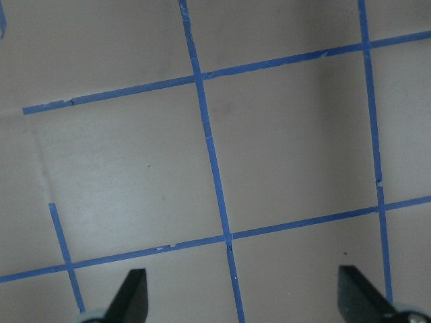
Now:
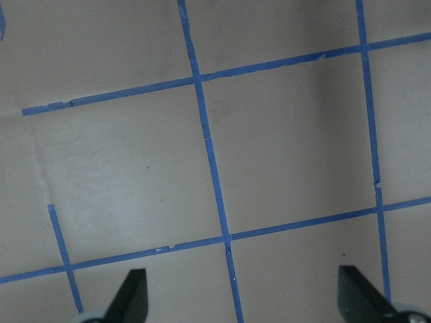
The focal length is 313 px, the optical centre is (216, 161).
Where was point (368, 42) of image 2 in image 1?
[370, 40]
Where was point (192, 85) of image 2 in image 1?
[193, 84]
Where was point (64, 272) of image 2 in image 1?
[66, 271]
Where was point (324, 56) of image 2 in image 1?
[326, 54]
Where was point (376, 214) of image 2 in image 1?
[377, 214]
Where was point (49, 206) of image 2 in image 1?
[50, 204]
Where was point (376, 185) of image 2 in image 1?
[377, 184]
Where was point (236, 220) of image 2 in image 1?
[237, 219]
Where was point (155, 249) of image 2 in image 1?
[156, 248]
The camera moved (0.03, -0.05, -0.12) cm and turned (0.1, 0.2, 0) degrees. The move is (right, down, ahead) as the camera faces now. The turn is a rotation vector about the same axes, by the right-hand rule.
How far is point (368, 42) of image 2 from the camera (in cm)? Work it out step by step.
In image 1: (370, 40)
Lens distortion: small
Without the rotation = (370, 40) rotated by (-0.1, -0.2, 0) degrees = (369, 41)
Shift in x = 369 - 368 = 1 px, too small to triangulate
Depth: about 43.6 cm
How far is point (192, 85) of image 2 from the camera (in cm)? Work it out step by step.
In image 1: (193, 84)
Lens distortion: small
Without the rotation = (193, 84) rotated by (-0.1, -0.2, 0) degrees = (192, 85)
Shift in x = 192 - 192 = 0 px, too small to triangulate
Depth: about 43.9 cm
